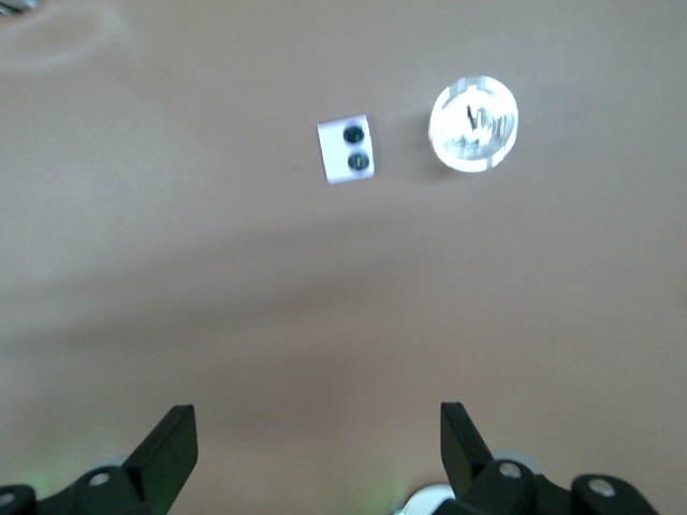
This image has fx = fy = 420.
1. I want to know how far the spot at (616, 211) is from the camera. (in mm) A rough figure will do.
599 millimetres
2. I want to know how far the spot at (297, 323) is from the camera. (in mm) A rough figure will do.
708 millimetres
3. I want to know how far the spot at (535, 299) is from the camera. (in mm) A rough figure will do.
644 millimetres
4. I want to know how far the spot at (429, 276) is from the camera. (in mm) A rough figure will do.
658 millimetres
5. I want to know how far the spot at (205, 319) is from the camera. (in mm) A rough figure will do.
730 millimetres
6. I want to know how far the spot at (183, 470) is from the camera. (in mm) A rough figure will do.
137 millimetres
